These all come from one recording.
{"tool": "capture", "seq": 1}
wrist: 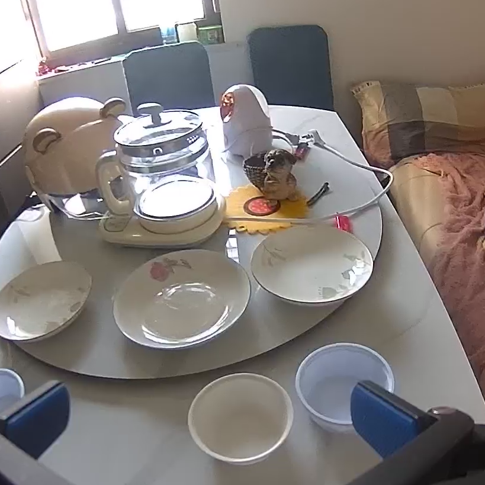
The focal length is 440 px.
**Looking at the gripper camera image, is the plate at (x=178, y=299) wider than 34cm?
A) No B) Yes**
A) No

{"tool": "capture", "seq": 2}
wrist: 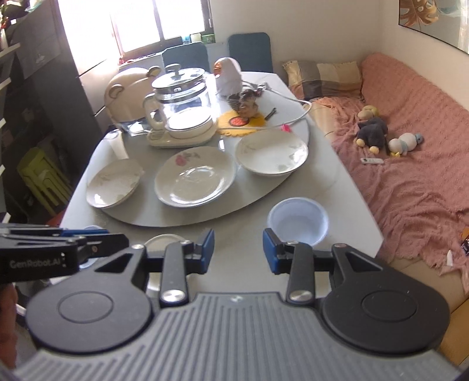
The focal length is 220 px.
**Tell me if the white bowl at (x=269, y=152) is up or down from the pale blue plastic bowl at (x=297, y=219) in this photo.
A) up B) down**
A) up

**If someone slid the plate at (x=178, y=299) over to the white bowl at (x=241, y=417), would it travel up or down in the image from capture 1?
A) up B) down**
B) down

